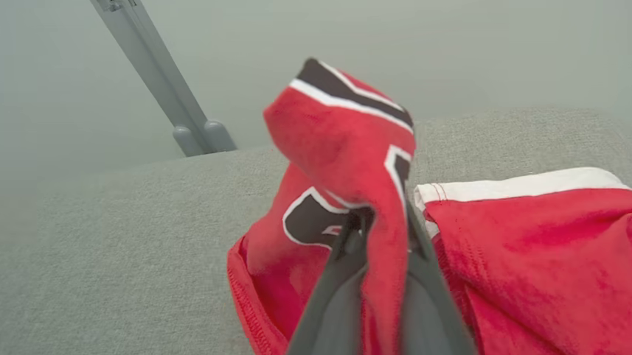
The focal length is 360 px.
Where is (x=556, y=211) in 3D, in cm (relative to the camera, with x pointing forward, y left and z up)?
(21.1, -15.2, -2.2)

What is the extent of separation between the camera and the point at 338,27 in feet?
1.971

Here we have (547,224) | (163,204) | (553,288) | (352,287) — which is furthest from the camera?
(163,204)

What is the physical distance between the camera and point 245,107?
731mm

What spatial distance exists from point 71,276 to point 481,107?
0.667 metres

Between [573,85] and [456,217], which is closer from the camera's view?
[456,217]

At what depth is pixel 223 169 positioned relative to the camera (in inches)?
16.77

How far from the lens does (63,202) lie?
45.7 centimetres

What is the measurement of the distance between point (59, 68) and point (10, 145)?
0.266 meters

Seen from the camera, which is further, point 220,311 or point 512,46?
point 512,46

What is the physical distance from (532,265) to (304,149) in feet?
0.548

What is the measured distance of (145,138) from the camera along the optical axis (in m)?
0.803

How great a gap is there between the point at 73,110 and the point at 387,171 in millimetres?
850

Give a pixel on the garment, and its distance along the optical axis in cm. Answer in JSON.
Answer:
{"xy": [559, 281], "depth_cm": 17.8}

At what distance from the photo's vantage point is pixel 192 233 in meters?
0.351

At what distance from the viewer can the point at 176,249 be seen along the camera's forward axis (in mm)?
341

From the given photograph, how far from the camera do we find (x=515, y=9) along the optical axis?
546mm

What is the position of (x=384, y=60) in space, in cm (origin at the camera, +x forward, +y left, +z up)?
(63.2, -12.2, 20.6)
